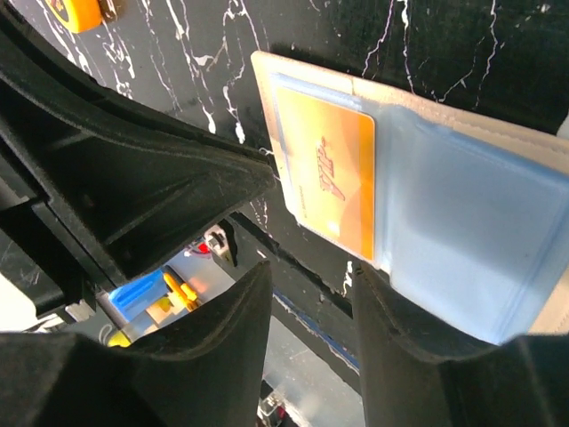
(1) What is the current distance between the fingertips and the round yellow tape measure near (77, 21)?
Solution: 0.268 meters
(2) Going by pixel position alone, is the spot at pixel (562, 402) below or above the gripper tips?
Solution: below
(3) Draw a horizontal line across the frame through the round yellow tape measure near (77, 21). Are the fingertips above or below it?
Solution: below
